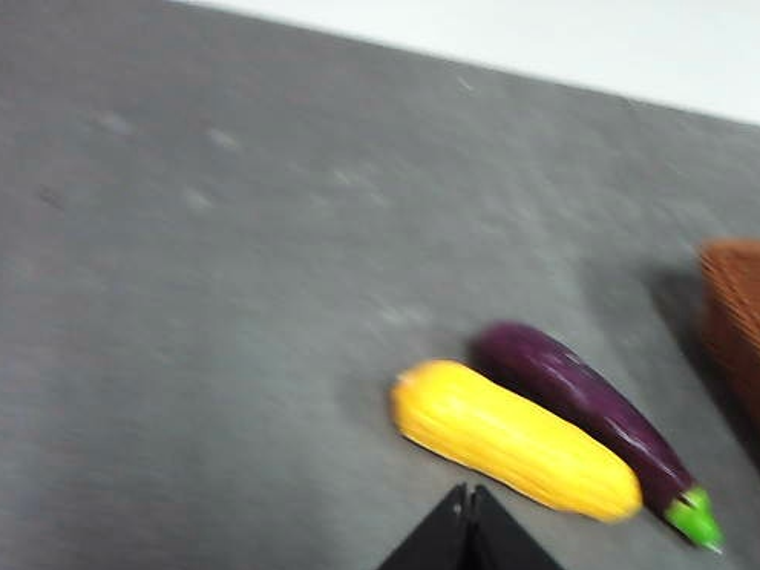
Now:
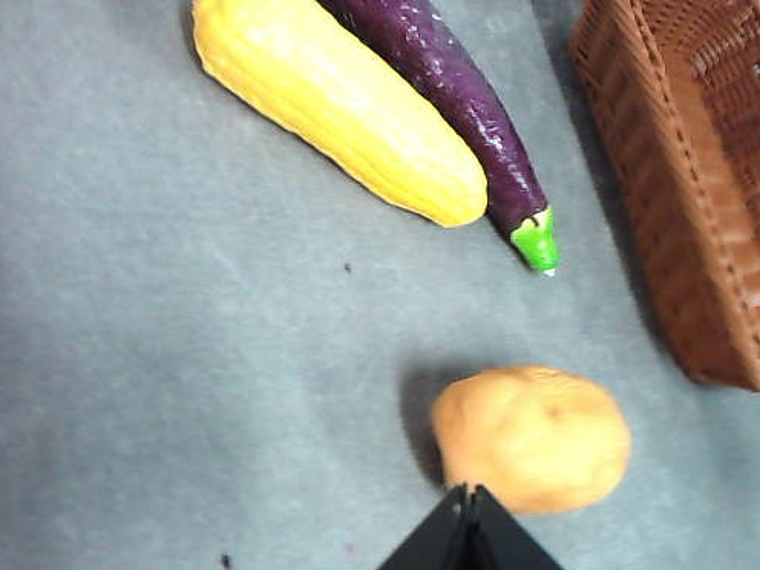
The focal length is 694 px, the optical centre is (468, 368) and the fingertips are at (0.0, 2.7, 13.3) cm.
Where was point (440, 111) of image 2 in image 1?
[586, 426]
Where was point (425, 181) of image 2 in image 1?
[578, 487]
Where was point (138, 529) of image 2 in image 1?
out of view
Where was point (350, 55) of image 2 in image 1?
[507, 408]
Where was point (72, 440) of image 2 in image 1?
out of view
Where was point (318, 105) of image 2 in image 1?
[486, 446]
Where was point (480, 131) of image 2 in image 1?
[622, 436]
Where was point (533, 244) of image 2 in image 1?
[691, 522]
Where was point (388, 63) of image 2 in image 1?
[539, 399]
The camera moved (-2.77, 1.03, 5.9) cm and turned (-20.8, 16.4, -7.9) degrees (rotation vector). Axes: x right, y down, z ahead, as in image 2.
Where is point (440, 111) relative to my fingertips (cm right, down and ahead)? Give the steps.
Same point in image 1: (586, 426)
Lens distortion: small
Without the rotation = (586, 426) rotated by (20.8, -16.4, 7.9) degrees = (394, 170)
Parallax in y = 170 − 111 = 59 px
Pixels from centre = 170 − 368 = -198 px
Depth = (focal length × move down − pixels from centre × move ahead) / parallax = (694 × 1.03 − (-198) × 5.9) / 59 = (714.82 − (-1168.2)) / 59 = 1883.02 / 59 = 31.9 cm
Right of the camera = (x − centre x) × depth / focal length = (440 − 468) × 31.9 / 694 = -1.3 cm
Down from the camera = (y − centre y) × depth / focal length = (111 − 368) × 31.9 / 694 = -11.8 cm
Offset = (right, down, depth) − fingertips = (-1.3, -11.8, 31.9) − (0.0, 2.7, 13.3) = (-1.3, -14.5, 18.6) cm
Is that point where the fingertips would close? no
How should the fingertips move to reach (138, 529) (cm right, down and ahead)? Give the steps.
Same point in image 1: out of view, so can't triangulate
Estimated depth ≈ 20.4 cm
Right of the camera = (x − centre x) × depth / focal length = (138 − 468) × 20.4 / 694 = -9.7 cm
Down from the camera = (y − centre y) × depth / focal length = (529 − 368) × 20.4 / 694 = 4.7 cm
Offset = (right, down, depth) − fingertips = (-9.7, 4.7, 20.4) − (0.0, 2.7, 13.3) = (-9.7, 2.0, 7.1) cm
Is that point where the fingertips would close? no
